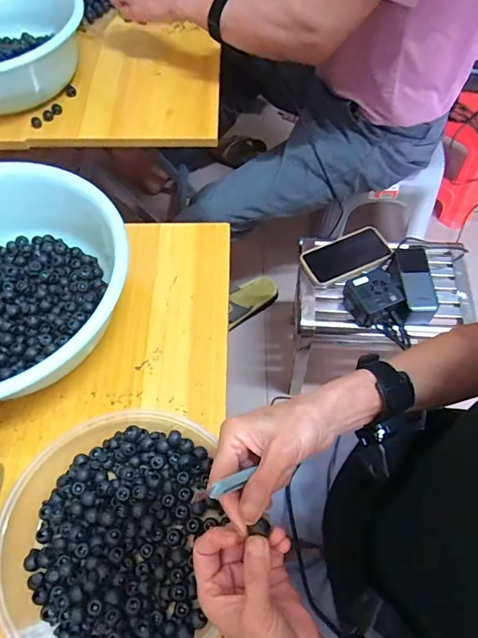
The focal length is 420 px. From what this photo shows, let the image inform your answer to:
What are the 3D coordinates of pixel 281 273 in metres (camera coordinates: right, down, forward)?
(0.118, -0.119, 1.175)

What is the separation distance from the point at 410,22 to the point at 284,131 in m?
0.944

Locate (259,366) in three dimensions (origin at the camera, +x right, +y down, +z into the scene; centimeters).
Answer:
(5.1, 12.1, 104.7)

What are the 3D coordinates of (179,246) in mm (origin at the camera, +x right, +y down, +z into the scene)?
(-80, -96, 594)

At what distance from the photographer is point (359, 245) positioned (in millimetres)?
835

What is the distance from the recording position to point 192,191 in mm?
1356

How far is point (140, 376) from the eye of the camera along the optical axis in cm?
49.7

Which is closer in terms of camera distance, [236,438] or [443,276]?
[236,438]

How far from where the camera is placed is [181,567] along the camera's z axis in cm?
37.8

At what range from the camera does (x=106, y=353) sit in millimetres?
515

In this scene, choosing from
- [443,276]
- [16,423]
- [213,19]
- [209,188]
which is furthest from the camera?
[209,188]

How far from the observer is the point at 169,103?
74.9 cm

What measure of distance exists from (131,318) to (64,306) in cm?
8.1

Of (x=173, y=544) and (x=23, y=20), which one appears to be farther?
(x=23, y=20)

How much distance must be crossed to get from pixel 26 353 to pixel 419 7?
28.51 inches

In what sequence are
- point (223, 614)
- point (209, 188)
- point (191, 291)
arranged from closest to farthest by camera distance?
point (223, 614)
point (191, 291)
point (209, 188)

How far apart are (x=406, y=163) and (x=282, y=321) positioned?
464 mm

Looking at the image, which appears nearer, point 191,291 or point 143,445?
point 143,445

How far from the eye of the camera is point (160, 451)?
1.397 ft

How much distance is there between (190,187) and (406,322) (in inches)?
34.11

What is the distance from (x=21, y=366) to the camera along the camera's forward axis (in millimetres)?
486

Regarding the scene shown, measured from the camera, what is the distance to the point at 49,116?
2.430 feet

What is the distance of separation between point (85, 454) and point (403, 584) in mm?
326
